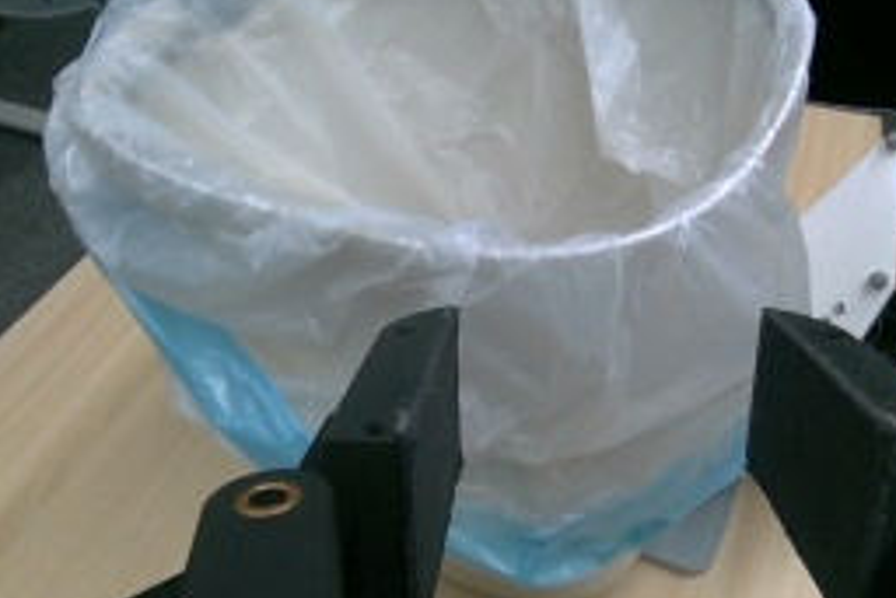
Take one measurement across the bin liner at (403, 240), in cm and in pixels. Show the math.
True size ≈ 19.9 cm
Opposite edges: (79, 232), (803, 250)
Size in pixels = √((803 - 79)² + (250 - 232)²) = 724 px
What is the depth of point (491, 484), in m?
0.210
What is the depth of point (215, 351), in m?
0.211
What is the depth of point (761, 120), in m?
0.199
